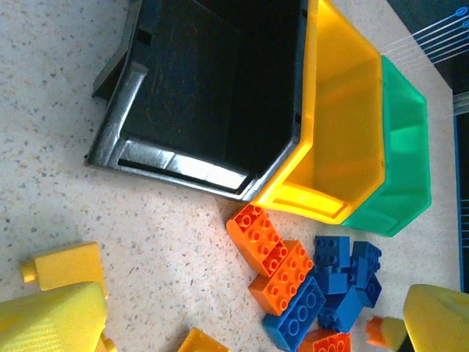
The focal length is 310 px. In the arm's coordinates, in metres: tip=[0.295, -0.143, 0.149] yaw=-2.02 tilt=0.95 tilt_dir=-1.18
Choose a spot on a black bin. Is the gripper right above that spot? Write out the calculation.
Black bin: at (179, 165)
Spot straight below the gripper: (107, 267)
Error right in the image ≈ 0.028 m
Error up in the image ≈ 0.064 m
Image right, in the arm's axes = (cos(yaw), sin(yaw)) = (cos(-2.02), sin(-2.02)) = (-0.434, -0.901)
Image up, in the arm's axes = (-sin(yaw), cos(yaw)) = (0.901, -0.434)
Move = error right × image right + error up × image up = 0.028 × (-0.434, -0.901) + 0.064 × (0.901, -0.434) = (0.046, -0.053) m
New position = tip + move = (0.295, -0.143) + (0.046, -0.053) = (0.341, -0.196) m
Length of the move = √(0.046² + (-0.053)²) = 0.070 m
Lined up (within 0.02 m)? 0.070 ≥ 0.02, so no
